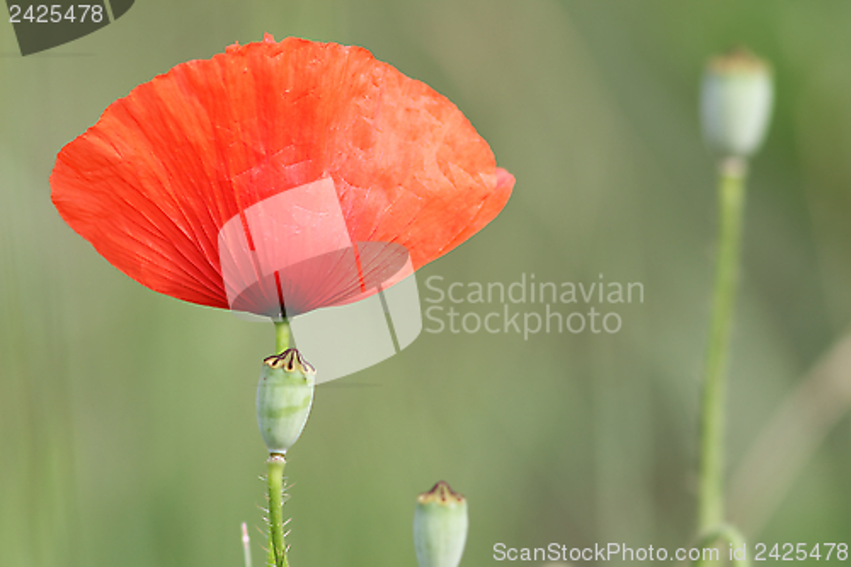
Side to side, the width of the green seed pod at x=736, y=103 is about 12 millimeters.
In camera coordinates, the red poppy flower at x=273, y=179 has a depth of 154 millimeters.
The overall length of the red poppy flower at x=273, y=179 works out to 62 millimeters.
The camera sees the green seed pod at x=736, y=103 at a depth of 201 millimeters.
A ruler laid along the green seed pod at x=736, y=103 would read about 18 millimeters.
